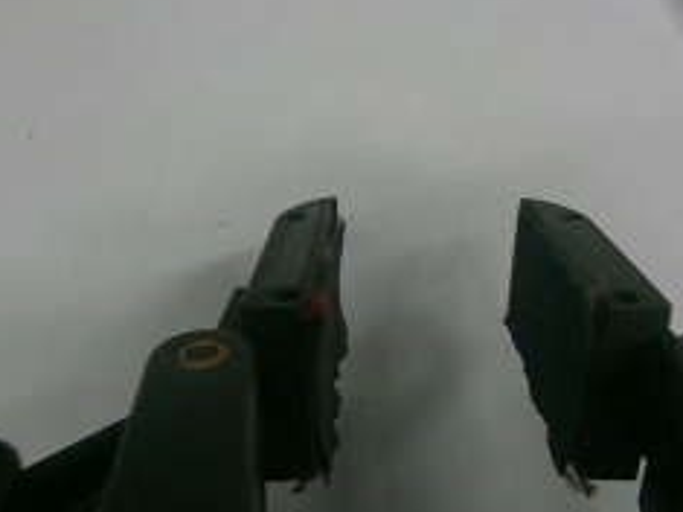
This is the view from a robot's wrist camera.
what depth is pixel [382, 225] at Answer: 13.5 cm.
Compute the depth of pixel [33, 298] in camera coordinates. Answer: 13.0 cm.
Is pixel [565, 234] more than 20 cm from where the picture was taken? Answer: No.
How much extra distance from the camera does pixel [146, 91] have compared with pixel [321, 458]? Answer: 7.0 cm.
How far away does pixel [518, 507] sit from the point where this was shot? Answer: 11.4 cm.
how far is it pixel [518, 507] to pixel [382, 225] Answer: 6.1 cm.
